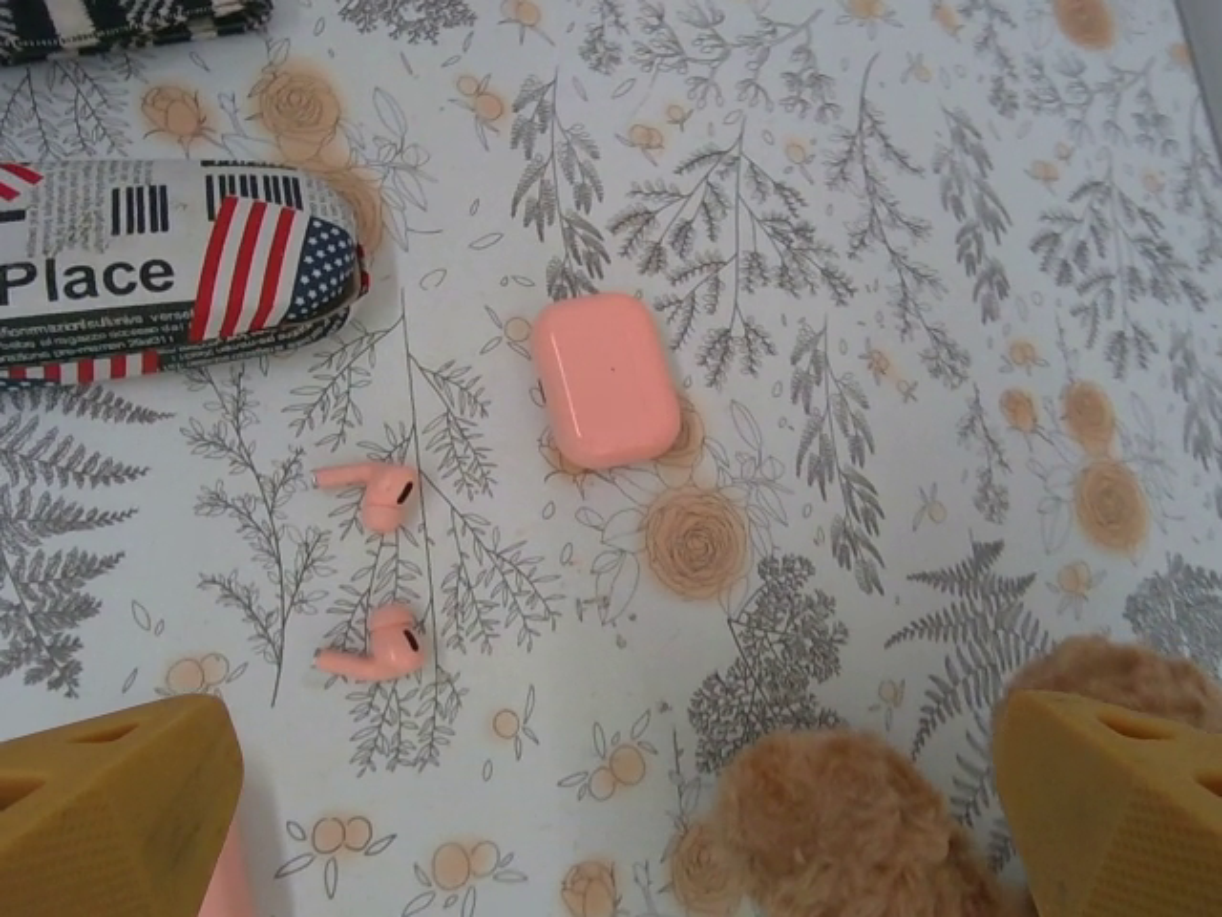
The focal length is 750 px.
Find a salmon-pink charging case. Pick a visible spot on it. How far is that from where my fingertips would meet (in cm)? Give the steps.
Where the fingertips would meet: pixel (617, 731), depth ≈ 9.4 cm
Salmon-pink charging case: pixel (596, 344), depth ≈ 25.4 cm
Forward = object depth − fingertip depth = 25.4 − 9.4 = 16.0 cm
Right of the fingertips ≈ -0.6 cm
Down from the fingertips ≈ -7.2 cm
Distance = √(forward² + right² + down²) = √(16.0² + (-0.6)² + (-7.2)²) = 17.6 cm
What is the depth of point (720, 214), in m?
0.302
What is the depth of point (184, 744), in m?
0.084
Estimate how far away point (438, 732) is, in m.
0.231
